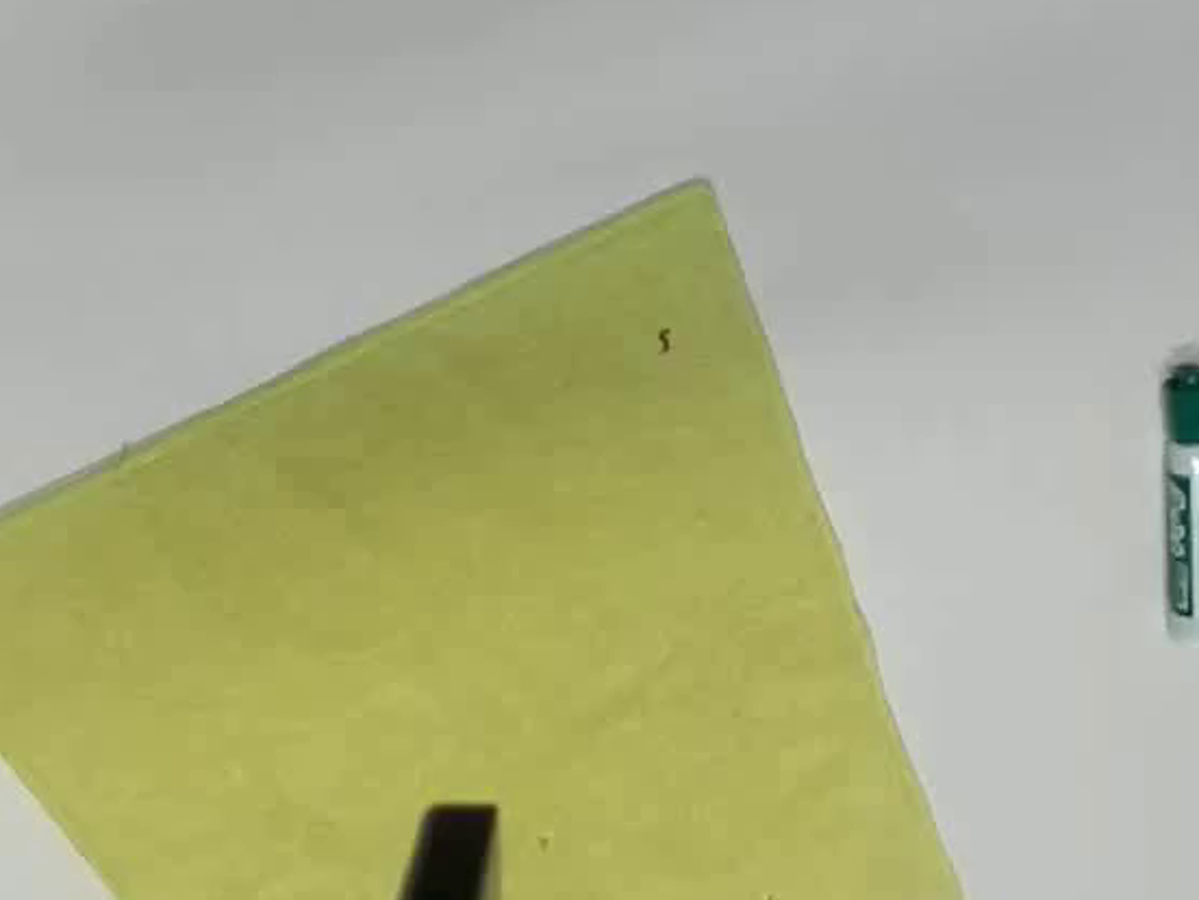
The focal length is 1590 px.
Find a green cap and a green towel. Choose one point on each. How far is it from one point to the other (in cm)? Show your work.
Green cap: pixel (1189, 388), depth ~ 60.6 cm
Green towel: pixel (455, 579), depth ~ 59.7 cm
Difference in the image plane ~ 28.8 cm
Depth difference = 60.6 - 59.7 = 0.9 cm
Distance = sqrt(difference in the image plane**2 + depth difference**2) = sqrt(28.8**2 + 0.9**2) = 28.8 cm
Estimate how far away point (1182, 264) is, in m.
0.583
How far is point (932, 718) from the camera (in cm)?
66.9
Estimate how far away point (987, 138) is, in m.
0.546
